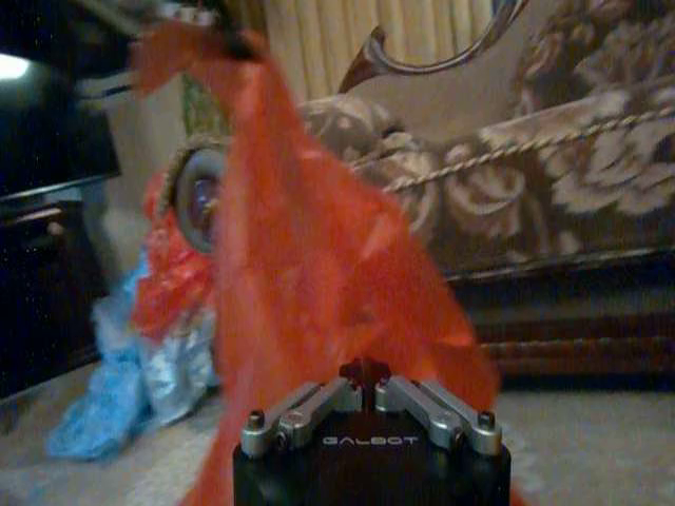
For my depth test, please say which of point <309, 41> and point <31, 140> is the farther object. Answer in a sentence. As for point <309, 41> and point <31, 140>, the farther away is point <309, 41>.
How much farther away does point <153, 288> sit than point <563, 190>? Use mm. Answer in a sentence. Depth-wise, point <153, 288> exceeds point <563, 190> by 538 mm.
I need the actual distance from point <101, 214> to point <563, 190>, not the on-screen one. Use mm. Answer in a sentence. Point <563, 190> lies at a distance from point <101, 214> of about 2389 mm.
Let me know the depth of point <659, 203>. Use mm. Answer in a sentence. Point <659, 203> sits 535 mm from the camera.
Check: point <186, 409> nearer than 2000 mm to camera? Write 1 for yes and 0 for no. 1
